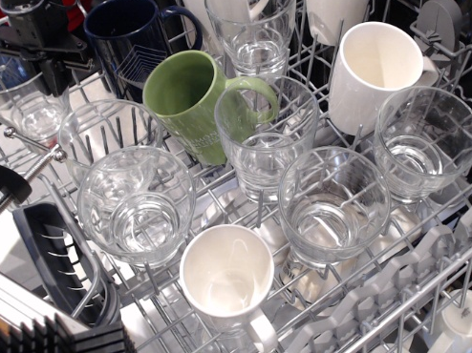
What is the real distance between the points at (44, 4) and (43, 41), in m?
0.039
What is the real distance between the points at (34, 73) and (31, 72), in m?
0.004
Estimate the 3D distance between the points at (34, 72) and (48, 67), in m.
0.030
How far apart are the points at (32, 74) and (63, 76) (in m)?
0.030
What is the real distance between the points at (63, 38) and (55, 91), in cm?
6.0
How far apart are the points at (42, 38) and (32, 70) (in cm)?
4.8
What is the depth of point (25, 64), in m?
0.594
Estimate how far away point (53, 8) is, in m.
0.569
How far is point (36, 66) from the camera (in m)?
0.602
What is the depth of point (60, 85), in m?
0.618
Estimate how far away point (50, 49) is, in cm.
57.3
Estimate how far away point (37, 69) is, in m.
0.604
